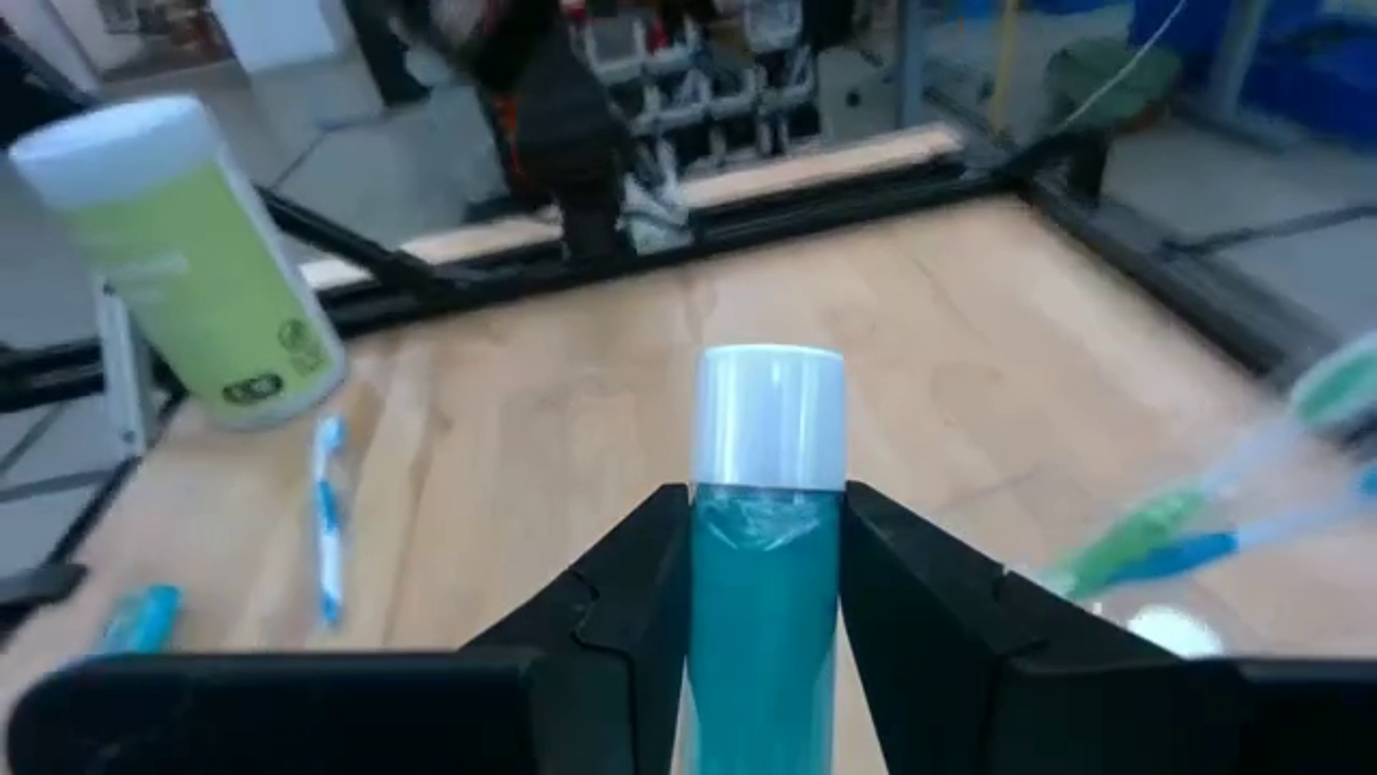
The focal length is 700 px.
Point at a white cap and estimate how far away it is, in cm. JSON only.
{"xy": [771, 386], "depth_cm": 9.6}
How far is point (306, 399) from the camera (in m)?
0.521
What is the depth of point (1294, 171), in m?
2.137
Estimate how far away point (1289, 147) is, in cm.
223.9
